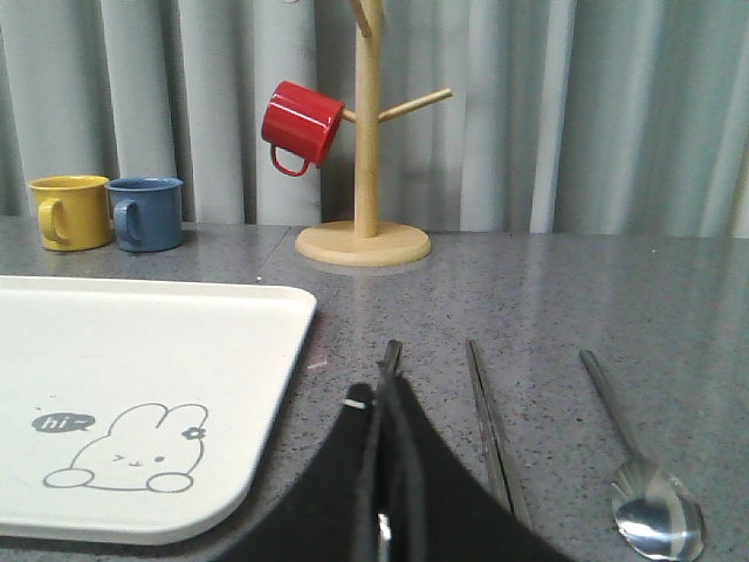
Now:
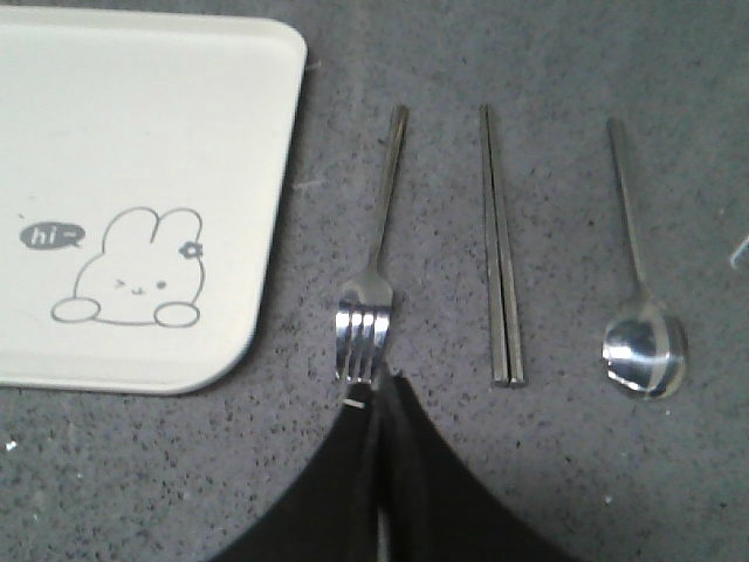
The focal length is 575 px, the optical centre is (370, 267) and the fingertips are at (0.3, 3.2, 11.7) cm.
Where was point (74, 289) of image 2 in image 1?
[72, 462]
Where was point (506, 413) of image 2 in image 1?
out of view
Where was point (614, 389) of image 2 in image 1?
[633, 552]
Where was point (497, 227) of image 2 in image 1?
[490, 416]
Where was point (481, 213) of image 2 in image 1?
[474, 411]
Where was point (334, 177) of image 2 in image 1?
[335, 385]
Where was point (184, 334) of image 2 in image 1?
[174, 497]
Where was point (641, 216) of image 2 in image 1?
[626, 415]
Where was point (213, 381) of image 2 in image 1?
[196, 534]
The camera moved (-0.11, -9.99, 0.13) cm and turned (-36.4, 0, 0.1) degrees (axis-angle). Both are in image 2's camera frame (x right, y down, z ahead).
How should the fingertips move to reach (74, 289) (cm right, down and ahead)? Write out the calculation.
Match in image 1: (72, 462)
Lens distortion: small
Corrected for the turn = (72, 462) rotated by (36.4, 0, -0.1) degrees = (74, 84)
Parallax in y = 84 − 289 = -205 px
Pixels from centre = 84 − 267 = -183 px
Depth = (focal length × move down − pixels from centre × move ahead) ÷ parallax = (575 × (-9.99) − (-183) × 0.13) ÷ (-205) = (-5744.25 − (-23.79)) ÷ (-205) = -5720.46 ÷ (-205) = 27.9 cm
Right of the camera ≈ -14.2 cm
Down from the camera ≈ 1.1 cm
From the fingertips = (right, down, depth) − fingertips = (-14.2, 1.1, 27.9) − (0.3, 3.2, 11.7) = (-14.5, -2.1, 16.2) cm
Would the fingertips close on that exact spot? no
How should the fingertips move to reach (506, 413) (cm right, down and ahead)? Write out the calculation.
Match in image 1: out of view, so can't triangulate
Depth by eye ≈ 24.7 cm
Right of the camera = (x − centre x) × depth ÷ focal length = (506 − 370) × 24.7 ÷ 575 = 5.8 cm
Down from the camera = (y − centre y) × depth ÷ focal length = (413 − 267) × 24.7 ÷ 575 = 6.3 cm
From the fingertips = (right, down, depth) − fingertips = (5.8, 6.3, 24.7) − (0.3, 3.2, 11.7) = (5.5, 3.1, 13.0) cm
Would the fingertips close on that exact spot? no
